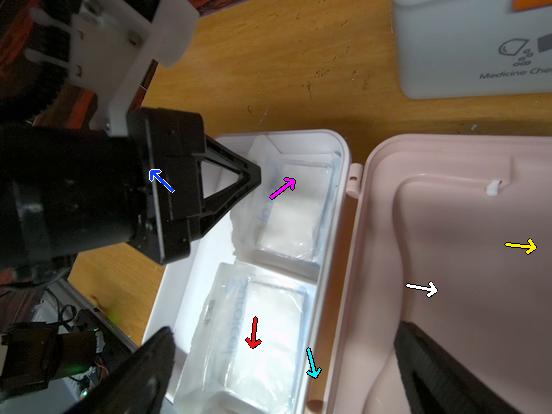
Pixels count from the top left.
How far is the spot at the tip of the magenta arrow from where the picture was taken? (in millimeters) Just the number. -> 210
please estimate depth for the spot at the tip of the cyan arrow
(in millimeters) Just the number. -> 150
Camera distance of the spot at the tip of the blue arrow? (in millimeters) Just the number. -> 105
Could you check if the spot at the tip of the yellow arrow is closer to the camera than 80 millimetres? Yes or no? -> no
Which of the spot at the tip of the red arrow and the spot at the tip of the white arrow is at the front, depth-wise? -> spot at the tip of the white arrow
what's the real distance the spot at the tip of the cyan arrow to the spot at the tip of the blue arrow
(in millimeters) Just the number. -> 149
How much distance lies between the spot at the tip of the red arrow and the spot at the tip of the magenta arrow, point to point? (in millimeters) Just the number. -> 132
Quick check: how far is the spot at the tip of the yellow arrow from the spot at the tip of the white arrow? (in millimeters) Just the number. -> 58
